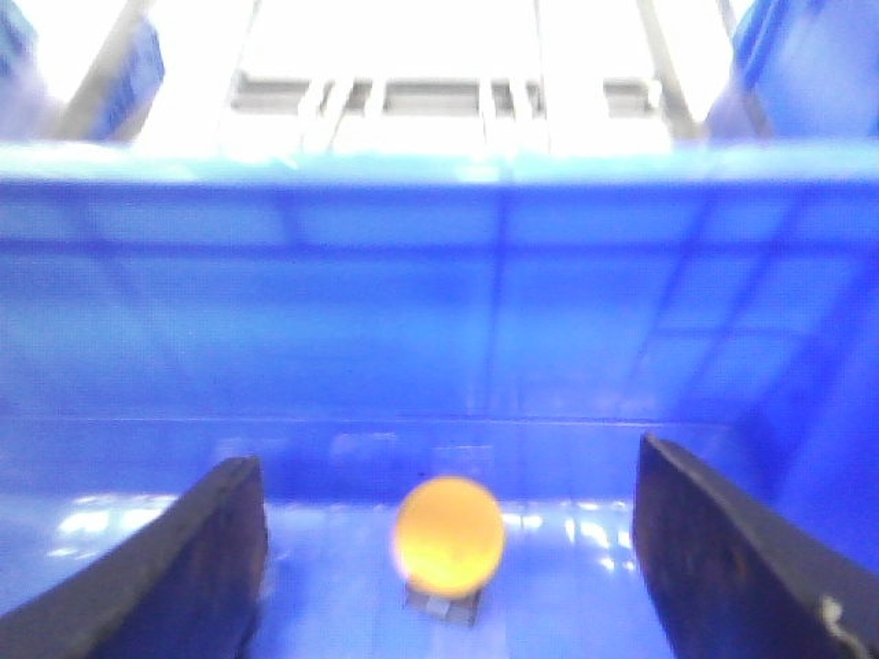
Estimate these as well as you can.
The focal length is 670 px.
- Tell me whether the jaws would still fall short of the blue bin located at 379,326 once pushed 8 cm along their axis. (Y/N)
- Y
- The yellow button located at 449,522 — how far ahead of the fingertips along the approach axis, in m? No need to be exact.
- 0.09 m in the pointing direction.
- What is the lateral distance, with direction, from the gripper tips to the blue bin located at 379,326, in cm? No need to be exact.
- Looks like 3 cm left.
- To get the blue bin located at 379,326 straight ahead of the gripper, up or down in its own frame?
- Go down.
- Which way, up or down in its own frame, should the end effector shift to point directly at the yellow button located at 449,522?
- It's down.
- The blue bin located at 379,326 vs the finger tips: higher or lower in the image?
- In the image, the blue bin located at 379,326 appears higher than the finger tips.
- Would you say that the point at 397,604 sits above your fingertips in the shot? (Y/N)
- N.
